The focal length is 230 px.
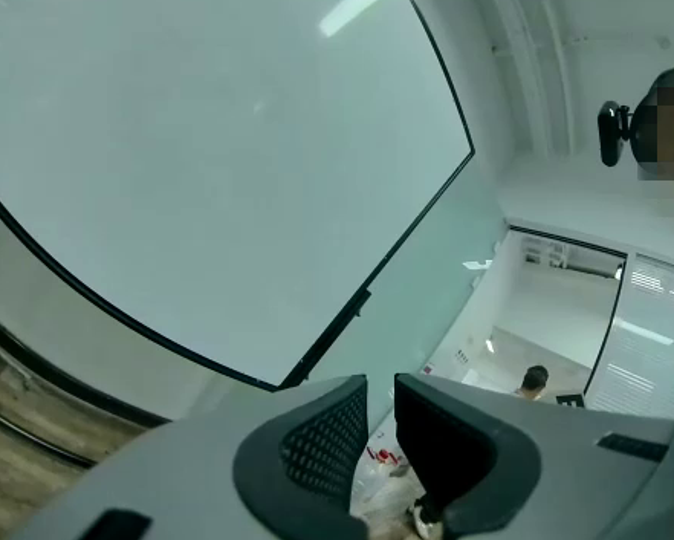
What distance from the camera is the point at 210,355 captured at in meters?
0.435

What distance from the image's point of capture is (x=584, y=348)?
5.541ft

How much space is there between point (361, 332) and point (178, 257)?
935 mm

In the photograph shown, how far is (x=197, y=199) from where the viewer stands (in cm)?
35.4

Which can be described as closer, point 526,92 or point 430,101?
point 430,101

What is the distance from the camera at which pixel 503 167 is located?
1.698m

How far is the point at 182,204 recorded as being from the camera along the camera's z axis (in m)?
0.345

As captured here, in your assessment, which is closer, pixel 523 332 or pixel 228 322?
pixel 228 322

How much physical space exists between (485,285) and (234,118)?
5.555ft

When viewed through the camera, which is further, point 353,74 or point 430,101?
point 430,101

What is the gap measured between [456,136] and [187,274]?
0.753 m

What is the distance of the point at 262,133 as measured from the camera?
0.366 m

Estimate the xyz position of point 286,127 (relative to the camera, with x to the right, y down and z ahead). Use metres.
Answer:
(-0.097, -0.253, 0.380)

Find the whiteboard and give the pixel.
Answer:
(176,109)

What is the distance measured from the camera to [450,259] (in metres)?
1.268

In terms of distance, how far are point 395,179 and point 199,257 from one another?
447 mm

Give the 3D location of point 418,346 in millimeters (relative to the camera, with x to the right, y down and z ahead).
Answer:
(496, 484, 1343)

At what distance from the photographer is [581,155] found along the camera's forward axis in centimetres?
127.0
